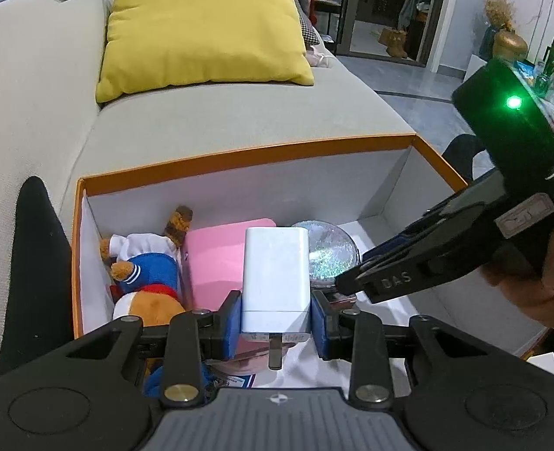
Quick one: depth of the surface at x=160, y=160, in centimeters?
41.7
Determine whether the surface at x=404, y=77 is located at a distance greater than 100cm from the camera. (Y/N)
Y
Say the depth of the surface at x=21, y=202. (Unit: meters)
0.278
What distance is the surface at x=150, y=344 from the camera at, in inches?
3.4
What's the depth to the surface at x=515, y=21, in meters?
1.672
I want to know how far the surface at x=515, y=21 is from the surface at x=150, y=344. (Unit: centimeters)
297.1
